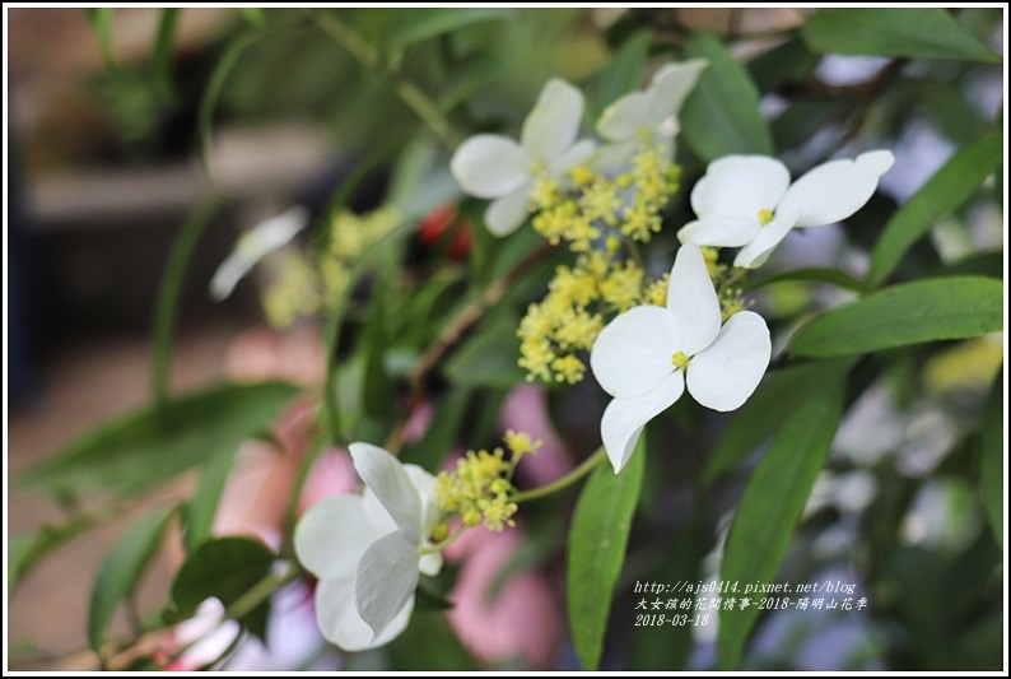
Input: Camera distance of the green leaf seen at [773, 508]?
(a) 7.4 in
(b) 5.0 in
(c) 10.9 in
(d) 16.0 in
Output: c
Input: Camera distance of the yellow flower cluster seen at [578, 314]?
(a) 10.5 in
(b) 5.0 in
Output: a
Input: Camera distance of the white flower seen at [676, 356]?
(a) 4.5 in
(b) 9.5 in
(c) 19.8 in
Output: b
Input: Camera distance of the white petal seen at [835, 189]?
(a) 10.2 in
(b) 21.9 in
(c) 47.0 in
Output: a
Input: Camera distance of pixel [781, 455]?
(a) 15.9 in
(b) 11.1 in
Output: b
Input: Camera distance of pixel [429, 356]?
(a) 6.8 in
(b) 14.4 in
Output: b
